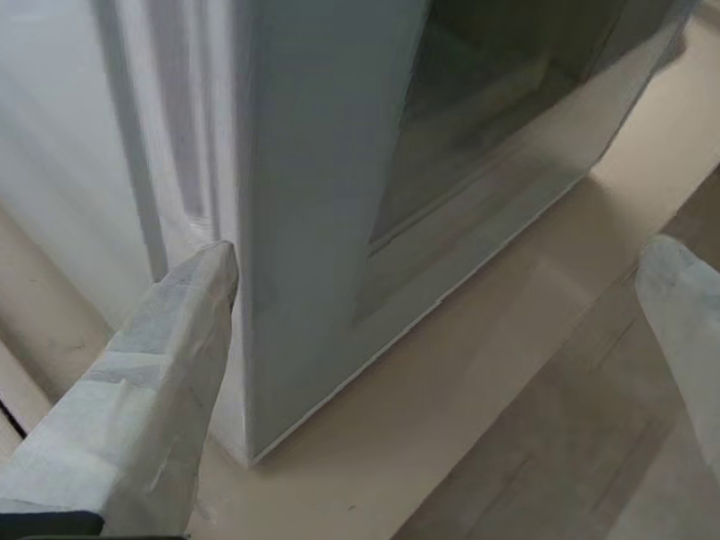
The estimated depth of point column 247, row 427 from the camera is 10 inches.
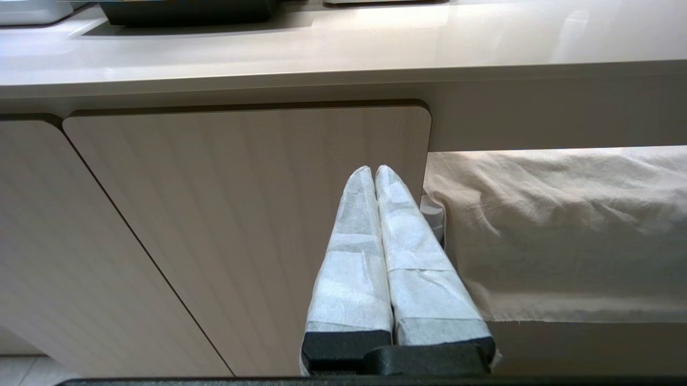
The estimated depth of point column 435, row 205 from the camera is 25 inches.
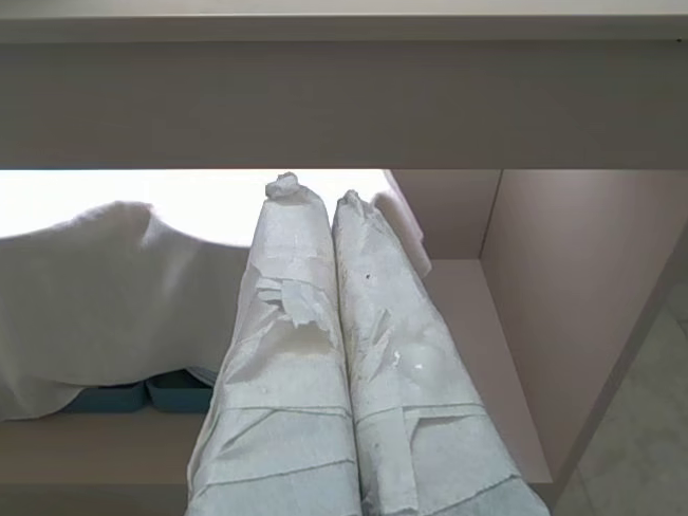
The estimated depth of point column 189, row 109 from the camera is 16 inches.
